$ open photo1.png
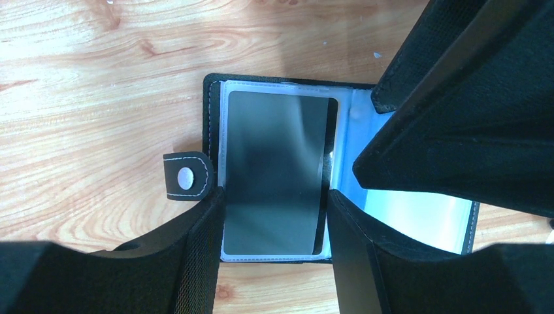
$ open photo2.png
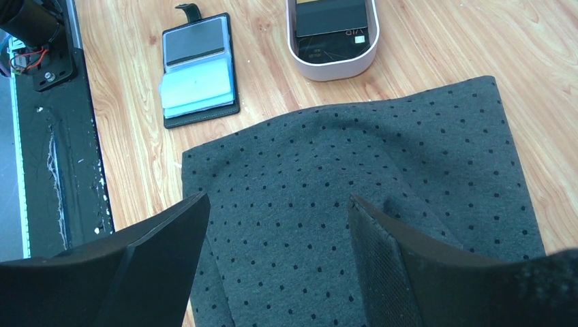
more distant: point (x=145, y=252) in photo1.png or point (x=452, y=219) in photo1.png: point (x=452, y=219) in photo1.png
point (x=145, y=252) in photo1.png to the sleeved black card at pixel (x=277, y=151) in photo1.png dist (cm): 9
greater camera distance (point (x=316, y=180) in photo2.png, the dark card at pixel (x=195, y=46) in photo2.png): dark card at pixel (x=195, y=46) in photo2.png
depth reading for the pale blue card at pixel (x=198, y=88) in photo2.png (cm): 38
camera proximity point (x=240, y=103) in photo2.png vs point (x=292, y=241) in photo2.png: point (x=292, y=241) in photo2.png
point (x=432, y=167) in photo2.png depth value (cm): 29
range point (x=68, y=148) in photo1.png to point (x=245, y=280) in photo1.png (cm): 12
